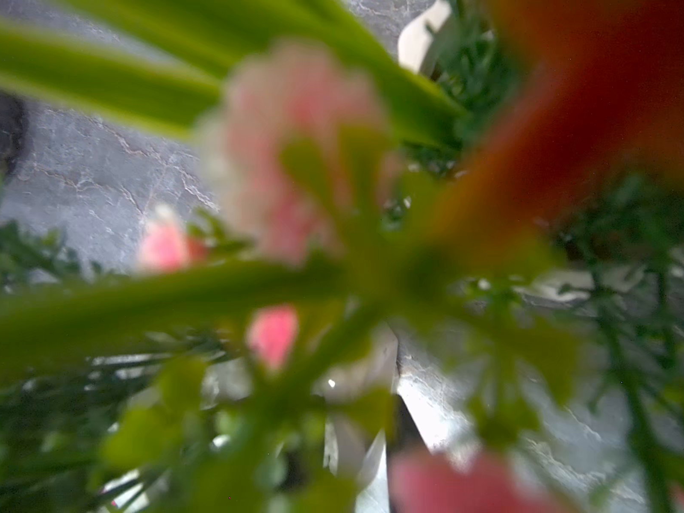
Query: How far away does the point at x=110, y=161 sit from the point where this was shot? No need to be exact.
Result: 211 mm
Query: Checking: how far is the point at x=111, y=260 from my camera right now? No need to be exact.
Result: 211 mm
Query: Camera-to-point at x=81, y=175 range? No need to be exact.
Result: 220 mm
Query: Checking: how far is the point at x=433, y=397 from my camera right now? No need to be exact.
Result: 145 mm
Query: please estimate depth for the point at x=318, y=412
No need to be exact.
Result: 70 mm
